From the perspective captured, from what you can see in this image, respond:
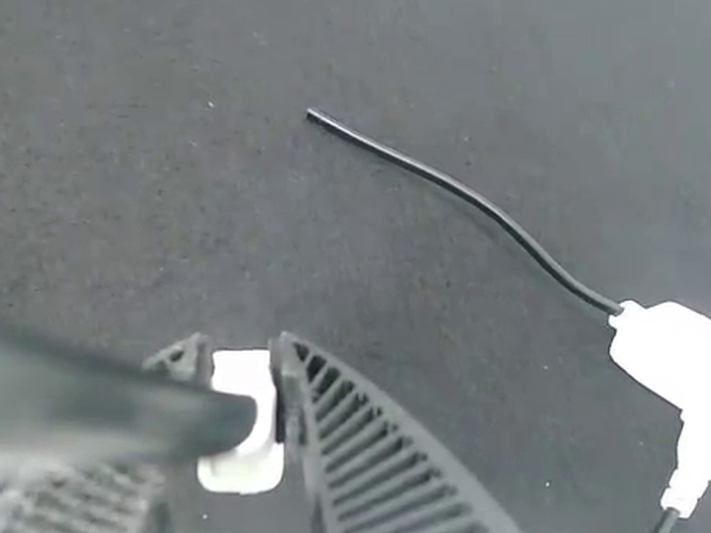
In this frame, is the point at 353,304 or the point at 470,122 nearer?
the point at 353,304

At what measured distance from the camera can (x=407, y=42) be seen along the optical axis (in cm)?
27.6

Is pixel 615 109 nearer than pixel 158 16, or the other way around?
pixel 158 16

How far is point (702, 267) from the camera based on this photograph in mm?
276

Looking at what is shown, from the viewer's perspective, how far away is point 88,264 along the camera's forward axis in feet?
0.69

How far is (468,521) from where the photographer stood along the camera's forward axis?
0.09 meters

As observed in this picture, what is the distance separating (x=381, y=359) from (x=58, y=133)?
128 mm

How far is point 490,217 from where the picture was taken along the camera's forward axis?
0.846 ft

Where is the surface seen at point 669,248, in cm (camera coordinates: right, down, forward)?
(11.6, -0.7, 27.5)

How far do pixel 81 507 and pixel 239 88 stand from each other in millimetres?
186

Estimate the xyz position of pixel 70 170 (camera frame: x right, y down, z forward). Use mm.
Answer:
(-91, -31, 221)

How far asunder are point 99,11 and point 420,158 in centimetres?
12.6

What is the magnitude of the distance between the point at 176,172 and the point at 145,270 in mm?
36

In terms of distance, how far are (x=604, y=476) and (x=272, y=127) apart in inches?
6.24

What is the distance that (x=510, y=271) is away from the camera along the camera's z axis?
252 millimetres

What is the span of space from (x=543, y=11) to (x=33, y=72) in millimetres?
202

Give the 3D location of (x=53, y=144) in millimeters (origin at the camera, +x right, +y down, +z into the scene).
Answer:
(-97, -40, 222)

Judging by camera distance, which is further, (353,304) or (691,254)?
(691,254)

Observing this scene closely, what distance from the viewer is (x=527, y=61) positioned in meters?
0.29

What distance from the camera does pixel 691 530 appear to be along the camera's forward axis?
0.24 meters

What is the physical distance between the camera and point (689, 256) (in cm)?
27.6
